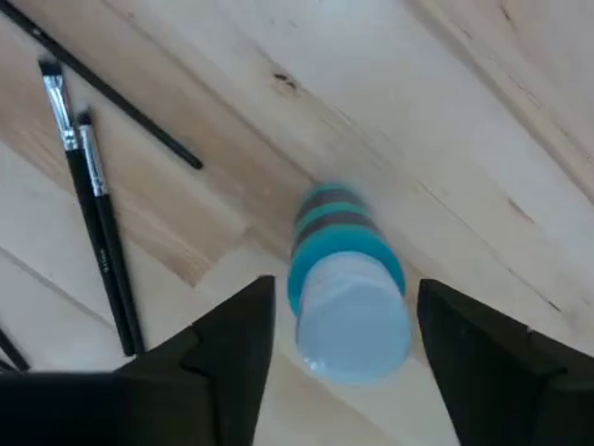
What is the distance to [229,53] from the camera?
0.547 ft

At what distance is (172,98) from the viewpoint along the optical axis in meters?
0.173

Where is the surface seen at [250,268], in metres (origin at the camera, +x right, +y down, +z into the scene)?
(-0.022, 0.022, 0.193)

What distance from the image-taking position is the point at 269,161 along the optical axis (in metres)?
0.178

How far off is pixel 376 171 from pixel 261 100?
0.059 metres

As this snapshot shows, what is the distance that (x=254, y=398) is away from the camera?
84 mm

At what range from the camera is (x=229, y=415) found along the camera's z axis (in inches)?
2.68

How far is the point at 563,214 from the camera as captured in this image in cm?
18.0

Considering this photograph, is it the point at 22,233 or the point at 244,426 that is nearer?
the point at 244,426

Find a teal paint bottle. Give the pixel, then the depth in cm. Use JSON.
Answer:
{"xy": [340, 291], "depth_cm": 8.9}

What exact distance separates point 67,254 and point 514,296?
8.54 inches

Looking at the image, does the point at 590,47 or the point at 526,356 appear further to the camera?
the point at 590,47

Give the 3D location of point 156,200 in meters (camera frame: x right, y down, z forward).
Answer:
(-0.064, -0.010, 0.186)

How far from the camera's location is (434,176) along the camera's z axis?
0.177 m

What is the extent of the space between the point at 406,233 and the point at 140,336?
141 mm

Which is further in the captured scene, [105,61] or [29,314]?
[29,314]

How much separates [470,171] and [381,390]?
4.78 inches

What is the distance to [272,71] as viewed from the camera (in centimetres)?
16.8
